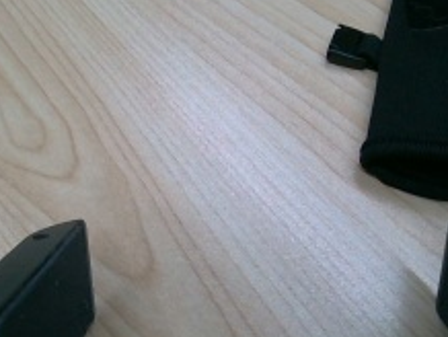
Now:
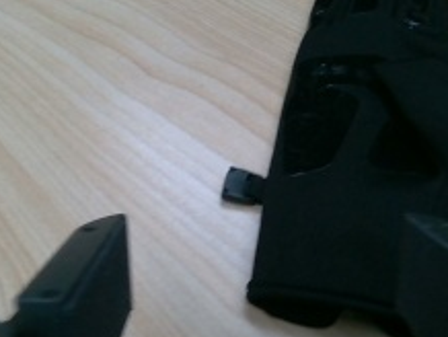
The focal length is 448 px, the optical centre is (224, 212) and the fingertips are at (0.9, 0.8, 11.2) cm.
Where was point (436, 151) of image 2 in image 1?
out of view
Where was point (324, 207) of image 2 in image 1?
out of view
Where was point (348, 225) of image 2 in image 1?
out of view
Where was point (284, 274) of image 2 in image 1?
[410, 128]
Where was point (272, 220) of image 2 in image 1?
[393, 77]
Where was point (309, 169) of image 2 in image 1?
[440, 24]
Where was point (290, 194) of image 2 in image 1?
[416, 49]
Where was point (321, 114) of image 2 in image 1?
out of view
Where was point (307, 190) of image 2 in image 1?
[438, 44]
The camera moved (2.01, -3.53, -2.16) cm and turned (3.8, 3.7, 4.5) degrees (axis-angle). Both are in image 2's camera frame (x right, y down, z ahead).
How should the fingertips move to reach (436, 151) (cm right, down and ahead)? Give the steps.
In image 1: out of view, so can't triangulate
Depth by eye ≈ 15.2 cm
Right of the camera = (x - centre x) × depth / focal length = (436 - 224) × 15.2 / 448 = 7.2 cm
Down from the camera = (y - centre y) × depth / focal length = (151 - 212) × 15.2 / 448 = -2.1 cm
From the fingertips = (right, down, depth) - fingertips = (7.2, -2.1, 15.2) - (0.9, 0.8, 11.2) = (6.3, -2.9, 4.0) cm
Would closing now pinch that exact spot? no
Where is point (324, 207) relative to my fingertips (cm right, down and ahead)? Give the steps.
In image 1: out of view, so can't triangulate
Depth by eye ≈ 14.6 cm
Right of the camera = (x - centre x) × depth / focal length = (324 - 224) × 14.6 / 448 = 3.3 cm
Down from the camera = (y - centre y) × depth / focal length = (207 - 212) × 14.6 / 448 = -0.2 cm
From the fingertips = (right, down, depth) - fingertips = (3.3, -0.2, 14.6) - (0.9, 0.8, 11.2) = (2.4, -1.0, 3.4) cm
Would closing now pinch that exact spot? no
